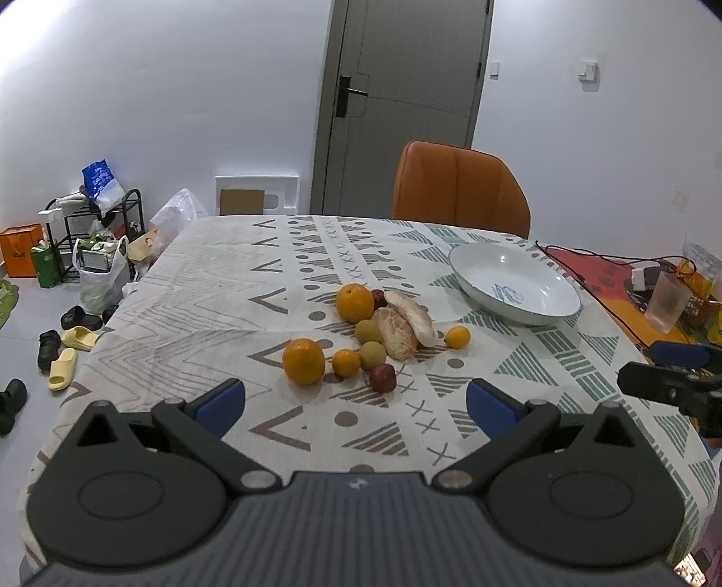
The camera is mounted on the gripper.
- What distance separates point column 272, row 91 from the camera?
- The distance between the camera and point column 272, row 91 comes out to 144cm.
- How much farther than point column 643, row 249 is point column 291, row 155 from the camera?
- The camera's distance to point column 291, row 155 is greater than its distance to point column 643, row 249 by 87cm.
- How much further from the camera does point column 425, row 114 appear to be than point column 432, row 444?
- Along the optical axis, point column 425, row 114 lies beyond point column 432, row 444 by 139cm.
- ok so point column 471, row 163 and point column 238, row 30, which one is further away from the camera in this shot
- As for point column 471, row 163 and point column 238, row 30, the farther away is point column 238, row 30.
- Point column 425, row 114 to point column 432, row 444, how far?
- Point column 425, row 114 and point column 432, row 444 are 183cm apart.
